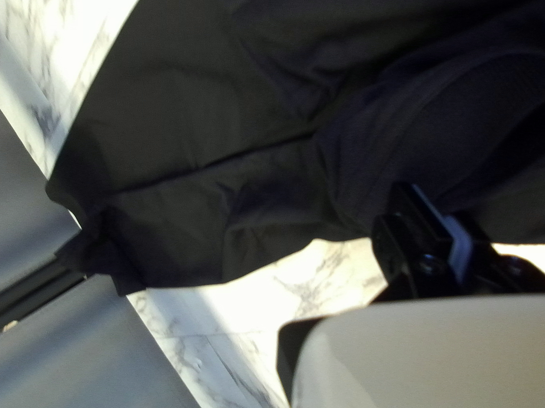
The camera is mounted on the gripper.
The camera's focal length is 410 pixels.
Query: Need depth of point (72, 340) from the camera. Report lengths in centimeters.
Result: 56.0 cm
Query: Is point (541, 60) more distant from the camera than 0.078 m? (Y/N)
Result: Y
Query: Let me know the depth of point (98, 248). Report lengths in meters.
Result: 0.471 m
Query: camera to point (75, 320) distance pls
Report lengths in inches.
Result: 22.4 in
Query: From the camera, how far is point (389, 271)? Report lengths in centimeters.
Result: 13.2 cm
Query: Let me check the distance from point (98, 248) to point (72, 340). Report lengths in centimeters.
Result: 18.4 cm
